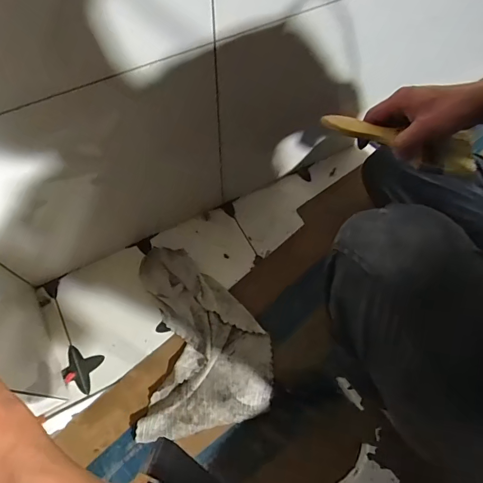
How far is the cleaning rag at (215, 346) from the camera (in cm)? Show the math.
Opposite edges: (181, 249), (181, 438)
True size ≈ 36.4 cm
Apparent size = 438 − 249 = 189 px
Focal length ≈ 380 px
Depth = focal length × true size ÷ apparent size = 380 × 36.4 ÷ 189 = 73.2 cm
